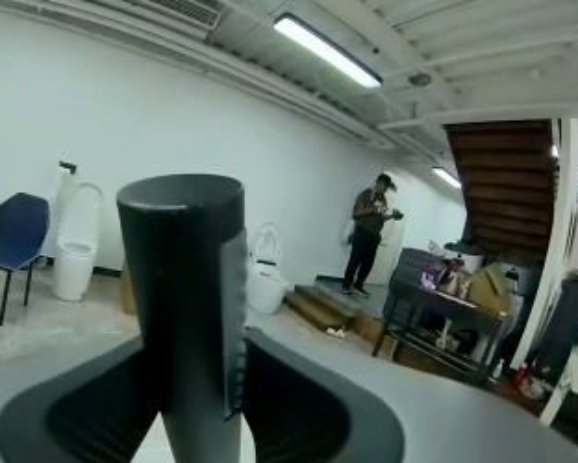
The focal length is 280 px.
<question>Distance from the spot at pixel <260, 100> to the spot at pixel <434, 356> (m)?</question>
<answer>3.30 meters</answer>
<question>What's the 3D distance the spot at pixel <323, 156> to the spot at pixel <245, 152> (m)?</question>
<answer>1.28 meters</answer>
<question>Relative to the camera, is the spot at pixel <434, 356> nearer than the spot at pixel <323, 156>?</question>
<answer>yes</answer>
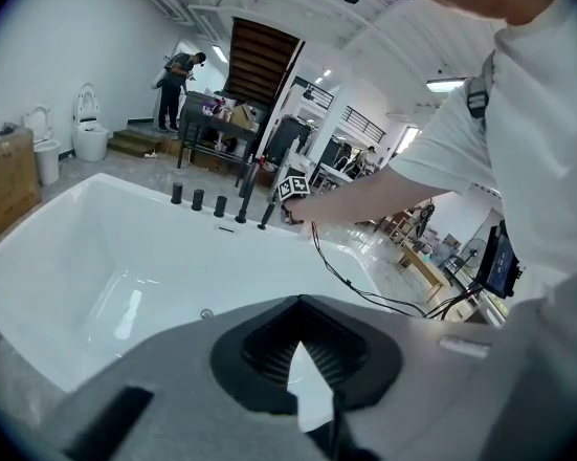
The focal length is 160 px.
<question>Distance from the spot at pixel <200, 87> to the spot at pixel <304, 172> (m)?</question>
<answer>4.97 meters</answer>
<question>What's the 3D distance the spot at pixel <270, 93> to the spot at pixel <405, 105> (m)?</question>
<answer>3.21 meters</answer>
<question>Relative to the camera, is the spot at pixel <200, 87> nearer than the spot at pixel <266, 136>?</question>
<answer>no</answer>
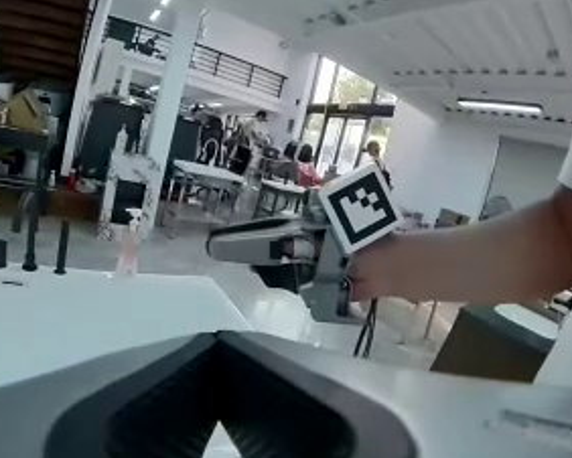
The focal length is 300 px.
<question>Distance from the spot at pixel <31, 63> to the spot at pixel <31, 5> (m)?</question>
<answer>1.10 meters</answer>
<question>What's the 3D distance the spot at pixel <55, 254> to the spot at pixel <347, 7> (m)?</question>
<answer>3.81 meters</answer>
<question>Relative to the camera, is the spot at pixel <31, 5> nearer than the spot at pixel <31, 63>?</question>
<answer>yes</answer>
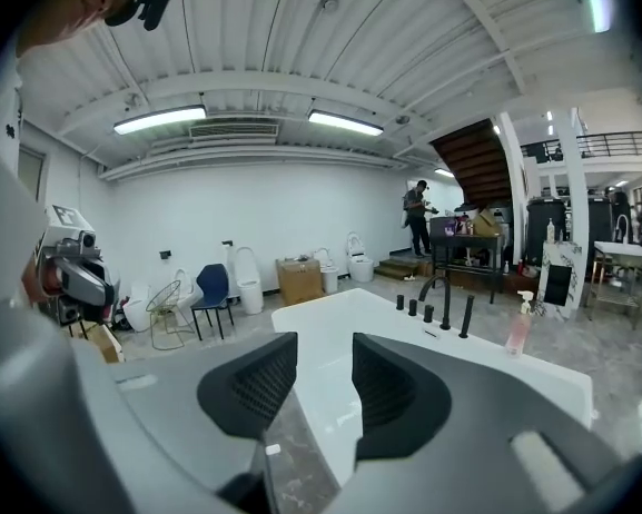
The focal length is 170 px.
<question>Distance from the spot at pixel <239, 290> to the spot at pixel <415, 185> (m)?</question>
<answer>5.22 meters</answer>
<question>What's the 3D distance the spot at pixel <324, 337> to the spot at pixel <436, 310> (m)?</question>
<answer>1.59 meters</answer>
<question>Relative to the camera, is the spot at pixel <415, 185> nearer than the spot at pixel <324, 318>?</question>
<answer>no</answer>
